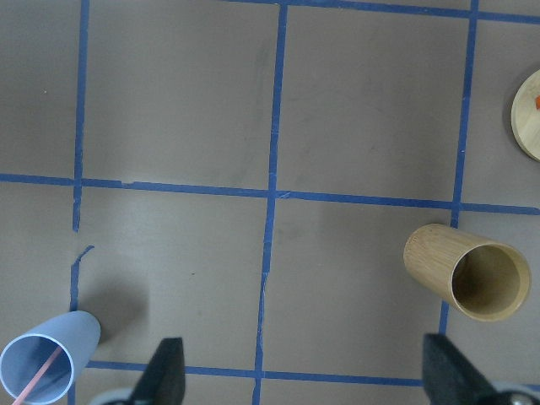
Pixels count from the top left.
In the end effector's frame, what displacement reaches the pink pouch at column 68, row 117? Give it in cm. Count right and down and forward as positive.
No pink pouch in this image
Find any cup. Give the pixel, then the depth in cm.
column 45, row 354, 47.7 cm
